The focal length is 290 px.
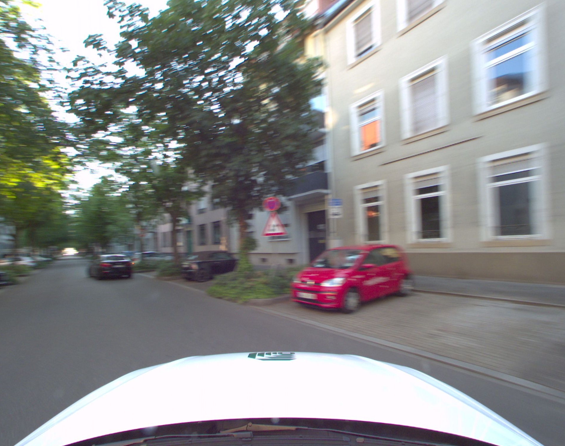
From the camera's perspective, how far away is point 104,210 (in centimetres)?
3919

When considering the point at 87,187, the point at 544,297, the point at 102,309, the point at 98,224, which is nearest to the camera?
the point at 544,297

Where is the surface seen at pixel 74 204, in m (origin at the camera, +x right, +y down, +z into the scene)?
(-25.27, -2.23, 33.69)

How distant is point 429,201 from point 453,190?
10.1 m

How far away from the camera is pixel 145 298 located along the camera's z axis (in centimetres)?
913

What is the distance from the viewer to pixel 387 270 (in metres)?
7.37

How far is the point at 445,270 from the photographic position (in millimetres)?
10193

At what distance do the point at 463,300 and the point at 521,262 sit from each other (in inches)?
117

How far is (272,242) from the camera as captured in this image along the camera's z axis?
18.1 metres

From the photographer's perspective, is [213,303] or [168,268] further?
[168,268]

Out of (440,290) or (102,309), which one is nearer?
(102,309)

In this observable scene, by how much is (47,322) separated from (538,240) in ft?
42.2

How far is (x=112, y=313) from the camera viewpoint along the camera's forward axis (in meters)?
6.89

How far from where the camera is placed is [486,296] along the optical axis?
284 inches

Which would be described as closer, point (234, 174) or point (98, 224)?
point (234, 174)

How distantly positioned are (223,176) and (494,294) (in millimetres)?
8086

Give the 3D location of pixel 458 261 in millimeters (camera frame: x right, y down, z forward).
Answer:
(5828, 1284, 9840)

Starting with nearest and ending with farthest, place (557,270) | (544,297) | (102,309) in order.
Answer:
(544,297)
(102,309)
(557,270)

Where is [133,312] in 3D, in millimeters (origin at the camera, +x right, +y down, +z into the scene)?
(-3745, 2216, 6859)

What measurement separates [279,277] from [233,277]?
162 cm

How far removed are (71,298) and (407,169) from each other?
13.2 meters

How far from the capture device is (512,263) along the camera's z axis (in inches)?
345

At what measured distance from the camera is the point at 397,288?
765cm
